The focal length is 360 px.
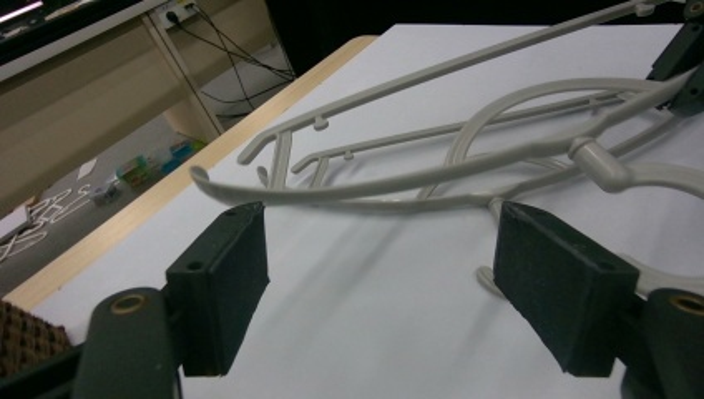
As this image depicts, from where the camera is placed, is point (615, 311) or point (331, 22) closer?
point (615, 311)

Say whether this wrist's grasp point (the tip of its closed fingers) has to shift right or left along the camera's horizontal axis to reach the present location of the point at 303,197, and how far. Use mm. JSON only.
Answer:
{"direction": "left", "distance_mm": 39}

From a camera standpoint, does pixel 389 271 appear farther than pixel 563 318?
Yes

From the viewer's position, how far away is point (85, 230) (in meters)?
1.58

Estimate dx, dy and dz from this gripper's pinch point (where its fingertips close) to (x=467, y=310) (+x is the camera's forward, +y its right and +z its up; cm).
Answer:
(11.8, 6.4, -6.4)

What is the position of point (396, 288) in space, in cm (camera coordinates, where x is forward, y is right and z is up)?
(25.6, 3.1, -6.3)

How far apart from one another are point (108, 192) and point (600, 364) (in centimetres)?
204.6

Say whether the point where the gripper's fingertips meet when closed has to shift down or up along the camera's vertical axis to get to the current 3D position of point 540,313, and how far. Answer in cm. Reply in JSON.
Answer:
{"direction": "down", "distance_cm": 1.9}

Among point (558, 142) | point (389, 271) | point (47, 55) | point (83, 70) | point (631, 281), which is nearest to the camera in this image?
point (631, 281)

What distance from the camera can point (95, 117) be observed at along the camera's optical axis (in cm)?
132.2

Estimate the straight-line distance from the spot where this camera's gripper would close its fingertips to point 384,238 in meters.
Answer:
0.18

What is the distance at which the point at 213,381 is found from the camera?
0.24 meters

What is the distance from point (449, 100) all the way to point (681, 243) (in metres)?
0.25

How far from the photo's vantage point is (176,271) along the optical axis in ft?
0.22

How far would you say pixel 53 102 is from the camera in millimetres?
1222

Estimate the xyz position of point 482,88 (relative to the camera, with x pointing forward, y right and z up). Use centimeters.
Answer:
(40.3, 14.6, 12.4)

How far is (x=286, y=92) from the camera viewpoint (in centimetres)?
57.2

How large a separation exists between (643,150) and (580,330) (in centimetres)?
29.1

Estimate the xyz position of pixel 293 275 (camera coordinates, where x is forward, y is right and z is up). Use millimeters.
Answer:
(289, -48, -61)

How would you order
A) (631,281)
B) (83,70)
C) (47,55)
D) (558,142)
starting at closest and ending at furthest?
(631,281), (558,142), (47,55), (83,70)

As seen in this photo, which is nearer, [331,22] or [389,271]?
[389,271]

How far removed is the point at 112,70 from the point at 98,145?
0.28 metres

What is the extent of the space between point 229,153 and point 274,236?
0.20 meters

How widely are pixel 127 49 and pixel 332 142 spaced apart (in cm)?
130.6

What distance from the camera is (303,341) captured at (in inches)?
9.67

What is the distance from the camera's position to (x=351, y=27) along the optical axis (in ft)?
4.34

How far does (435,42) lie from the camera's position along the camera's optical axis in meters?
0.52
